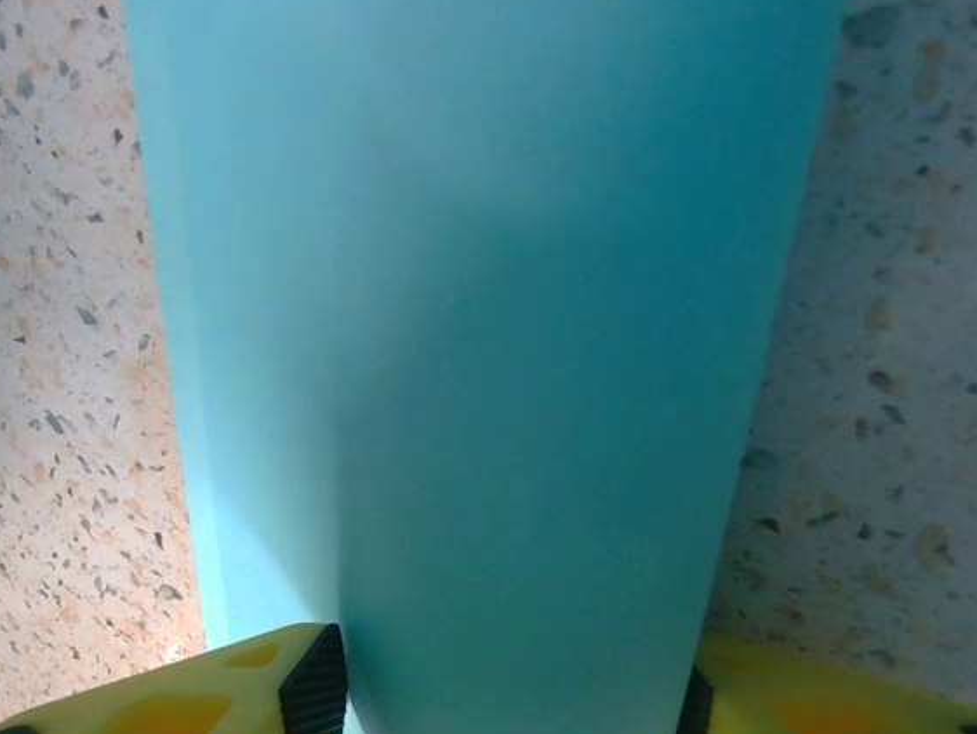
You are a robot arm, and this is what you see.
Work out how much the end effector should move sideways and vertically to point at the paper seen at <482, 293>.

left: 0.002 m, up: 0.050 m

Along the approach axis only, how far from the fingertips to the paper seen at <482, 293>?

0.006 m

